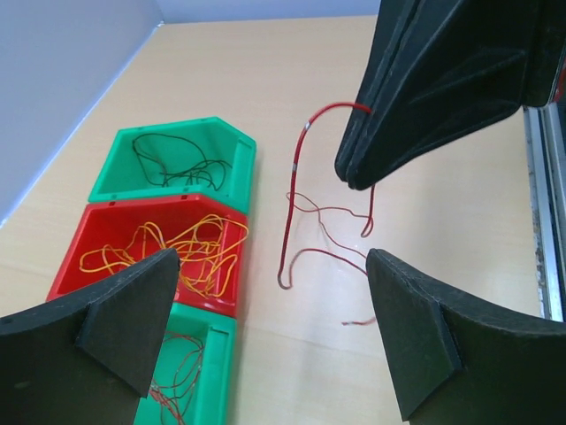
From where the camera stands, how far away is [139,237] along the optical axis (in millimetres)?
432

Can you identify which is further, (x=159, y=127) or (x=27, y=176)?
(x=27, y=176)

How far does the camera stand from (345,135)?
0.435 feet

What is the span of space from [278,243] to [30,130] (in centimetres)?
45.7

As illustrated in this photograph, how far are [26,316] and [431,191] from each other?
408mm

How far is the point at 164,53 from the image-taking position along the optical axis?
2.312ft

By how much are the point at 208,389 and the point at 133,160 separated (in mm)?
316

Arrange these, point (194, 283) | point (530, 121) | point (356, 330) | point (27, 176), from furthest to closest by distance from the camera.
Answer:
point (27, 176), point (530, 121), point (194, 283), point (356, 330)

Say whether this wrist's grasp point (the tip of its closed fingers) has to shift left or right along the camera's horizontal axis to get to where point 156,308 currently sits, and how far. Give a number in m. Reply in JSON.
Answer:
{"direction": "left", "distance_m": 0.041}

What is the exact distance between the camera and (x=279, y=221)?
0.427 m

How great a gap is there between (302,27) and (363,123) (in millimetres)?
622

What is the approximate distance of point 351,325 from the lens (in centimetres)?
34.4

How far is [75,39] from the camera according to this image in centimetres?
60.0

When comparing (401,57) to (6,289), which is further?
(6,289)

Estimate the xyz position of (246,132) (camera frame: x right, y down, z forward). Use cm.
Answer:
(-6.0, -12.9, 52.6)

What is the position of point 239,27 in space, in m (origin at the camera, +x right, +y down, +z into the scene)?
(-0.095, -0.387, 0.702)

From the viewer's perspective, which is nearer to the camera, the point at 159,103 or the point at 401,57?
the point at 401,57

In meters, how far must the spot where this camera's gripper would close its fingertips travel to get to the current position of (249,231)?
0.281

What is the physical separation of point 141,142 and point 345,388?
38.6cm

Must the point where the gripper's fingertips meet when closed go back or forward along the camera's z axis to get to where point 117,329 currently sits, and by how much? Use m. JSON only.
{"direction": "back", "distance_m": 0.052}

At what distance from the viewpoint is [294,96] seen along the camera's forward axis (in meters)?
0.549

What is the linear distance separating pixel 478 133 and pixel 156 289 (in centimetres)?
45.3

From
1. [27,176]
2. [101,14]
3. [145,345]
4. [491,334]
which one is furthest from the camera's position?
[101,14]

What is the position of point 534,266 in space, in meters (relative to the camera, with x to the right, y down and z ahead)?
(0.247, 0.048, 0.340)

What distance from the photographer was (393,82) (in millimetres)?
120

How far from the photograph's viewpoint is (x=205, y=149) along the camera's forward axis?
0.470 m

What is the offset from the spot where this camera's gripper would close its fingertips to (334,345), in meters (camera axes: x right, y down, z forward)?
(0.054, 0.109, 0.187)
